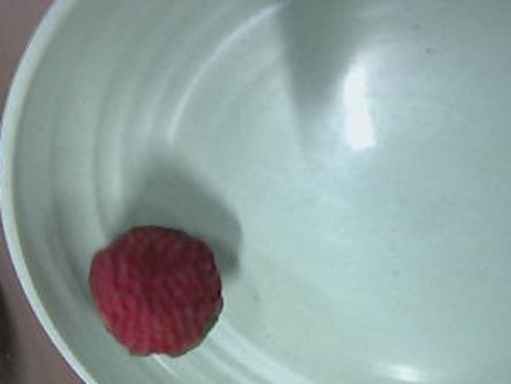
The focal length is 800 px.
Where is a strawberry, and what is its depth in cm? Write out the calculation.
Position in the image: (154, 279)
Edge pixels: (129, 230), (189, 349)
Apparent size = sqrt((189 - 129)^2 + (349 - 230)^2) = 133 px
Physical size ≈ 3.5 cm
Depth = focal length * physical size / apparent size = 800 * 3.5 / 133 = 21.1 cm
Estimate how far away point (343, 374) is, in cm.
22.7
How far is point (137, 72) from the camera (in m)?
0.165
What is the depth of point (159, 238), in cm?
19.5
